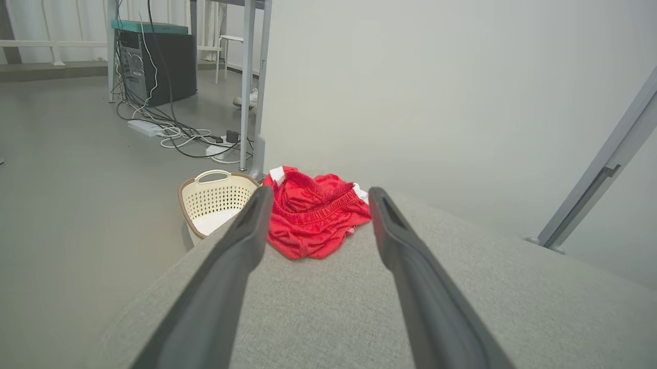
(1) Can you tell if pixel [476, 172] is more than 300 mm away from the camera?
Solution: yes
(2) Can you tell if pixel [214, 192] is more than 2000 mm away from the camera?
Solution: no
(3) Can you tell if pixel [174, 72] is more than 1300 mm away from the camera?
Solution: yes
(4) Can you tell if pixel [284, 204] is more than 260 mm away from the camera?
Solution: yes
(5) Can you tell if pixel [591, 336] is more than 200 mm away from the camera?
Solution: yes
